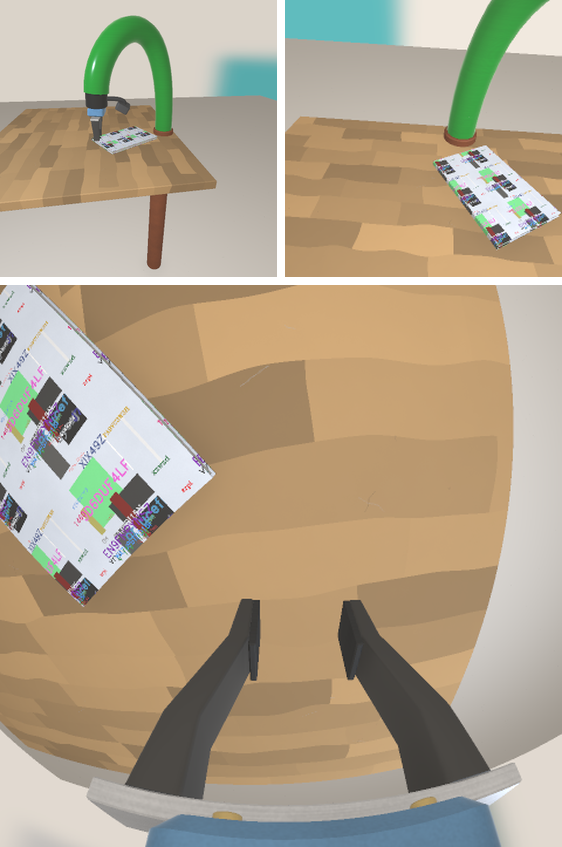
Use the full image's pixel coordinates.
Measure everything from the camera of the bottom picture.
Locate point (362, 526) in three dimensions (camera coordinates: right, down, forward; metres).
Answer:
(0.053, -0.025, 0.189)

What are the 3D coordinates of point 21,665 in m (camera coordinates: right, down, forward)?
(-0.339, 0.133, 0.274)

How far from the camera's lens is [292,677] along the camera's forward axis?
26.1cm

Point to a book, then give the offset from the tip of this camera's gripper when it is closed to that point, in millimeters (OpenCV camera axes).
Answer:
[64,443], offset (-143, -99, 28)

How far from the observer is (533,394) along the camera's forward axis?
83.2 centimetres

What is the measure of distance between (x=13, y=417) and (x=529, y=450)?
5.278ft

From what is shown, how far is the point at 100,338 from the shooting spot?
4.80 inches

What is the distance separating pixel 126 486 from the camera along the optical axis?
0.161 meters

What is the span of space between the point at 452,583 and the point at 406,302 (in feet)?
0.658

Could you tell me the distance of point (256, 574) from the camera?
20.6 centimetres

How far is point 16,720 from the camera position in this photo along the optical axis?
374 millimetres

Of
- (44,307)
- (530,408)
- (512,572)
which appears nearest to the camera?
(44,307)

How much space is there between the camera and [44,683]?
28.8cm

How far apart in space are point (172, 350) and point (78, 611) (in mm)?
223

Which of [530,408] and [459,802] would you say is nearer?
[459,802]

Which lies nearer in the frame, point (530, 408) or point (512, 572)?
point (530, 408)

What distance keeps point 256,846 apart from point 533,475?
1.613 meters

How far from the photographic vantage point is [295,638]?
0.773 ft
